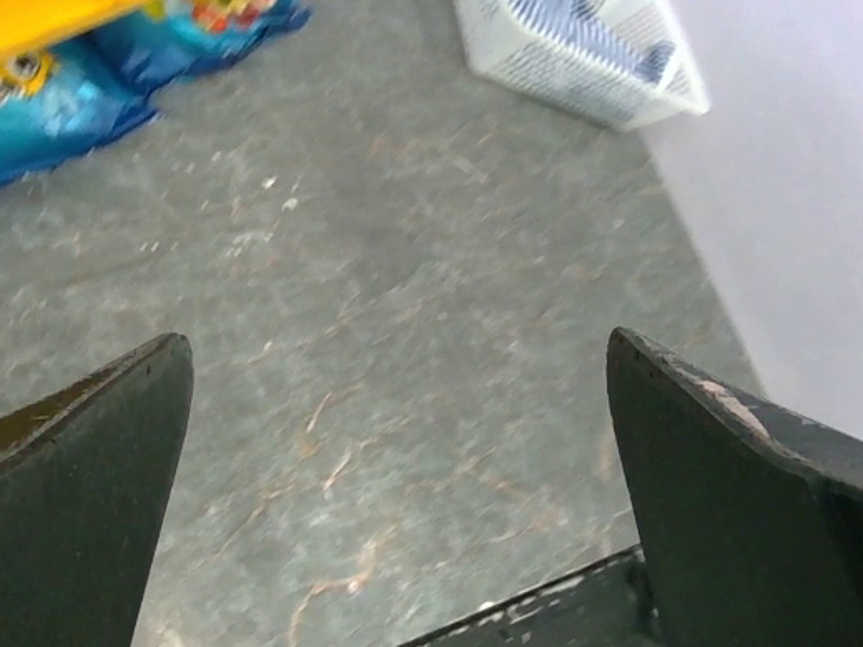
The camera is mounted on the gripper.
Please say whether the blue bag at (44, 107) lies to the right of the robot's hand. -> no
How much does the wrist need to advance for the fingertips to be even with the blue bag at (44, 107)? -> 27.3 cm along the approach axis.
